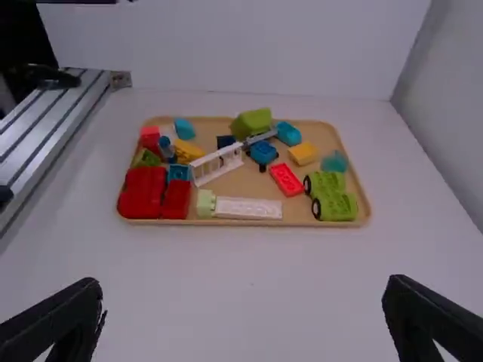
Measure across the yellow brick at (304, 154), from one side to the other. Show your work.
Physical size ≈ 4.0 cm
Edge pixels: (299, 143), (308, 163)
Size in the image = √((308 − 299)² + (163 − 143)²) = 22 px
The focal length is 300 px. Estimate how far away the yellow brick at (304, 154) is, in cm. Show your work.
Depth = focal length × physical size ÷ size in the image = 300 × 4.0 ÷ 22 = 54.5 cm
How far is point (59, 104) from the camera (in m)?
0.56
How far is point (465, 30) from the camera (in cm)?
52.2
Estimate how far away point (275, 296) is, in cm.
35.1
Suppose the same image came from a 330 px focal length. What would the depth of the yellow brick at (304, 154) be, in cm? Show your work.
Depth = focal length × physical size ÷ size in the image = 330 × 4.0 ÷ 22 = 60.0 cm
